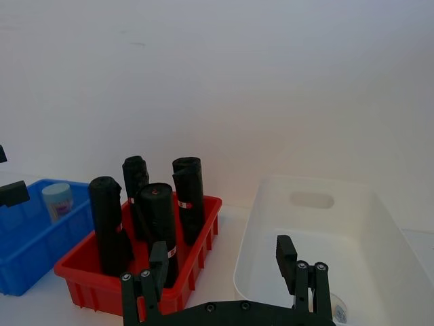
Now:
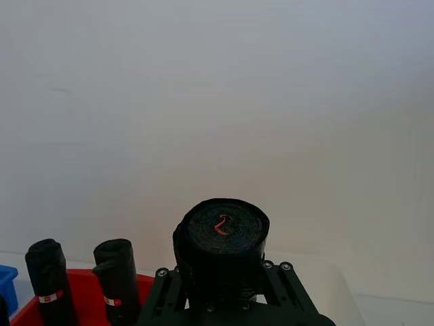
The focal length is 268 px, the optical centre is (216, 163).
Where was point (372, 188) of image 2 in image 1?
[411, 125]
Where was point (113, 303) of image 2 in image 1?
[185, 206]
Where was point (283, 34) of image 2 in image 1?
out of view
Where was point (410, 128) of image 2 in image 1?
out of view
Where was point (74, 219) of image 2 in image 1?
[145, 155]
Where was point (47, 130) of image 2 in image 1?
[128, 79]
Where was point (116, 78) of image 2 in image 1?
[187, 31]
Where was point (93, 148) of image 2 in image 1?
[165, 93]
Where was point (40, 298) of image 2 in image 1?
[131, 199]
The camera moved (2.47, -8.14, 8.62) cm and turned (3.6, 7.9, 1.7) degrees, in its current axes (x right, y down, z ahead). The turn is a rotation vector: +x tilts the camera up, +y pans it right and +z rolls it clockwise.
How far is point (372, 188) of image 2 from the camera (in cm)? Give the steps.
Same point in image 1: (411, 125)
Lens distortion: small
Corrected for the turn = (411, 125) rotated by (-3.6, -7.9, -1.7) degrees = (357, 140)
Shift in y = 140 − 188 = -48 px
Pixels from centre = 140 − 163 = -23 px
Depth = (focal length × move down − pixels from centre × move ahead) / shift = (268 × (-8.14) − (-23) × 8.62) / (-48) = (-2181.52 − (-198.26)) / (-48) = -1983.26 / (-48) = 41.3 cm
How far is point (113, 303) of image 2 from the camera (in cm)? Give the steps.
Same point in image 1: (185, 206)
Lens distortion: small
Corrected for the turn = (185, 206) rotated by (-3.6, -7.9, -1.7) degrees = (148, 226)
Shift in y = 226 − 303 = -77 px
Pixels from centre = 226 − 163 = 63 px
Depth = (focal length × move down − pixels from centre × move ahead) / shift = (268 × (-8.14) − 63 × 8.62) / (-77) = (-2181.52 − 543.06) / (-77) = -2724.58 / (-77) = 35.4 cm
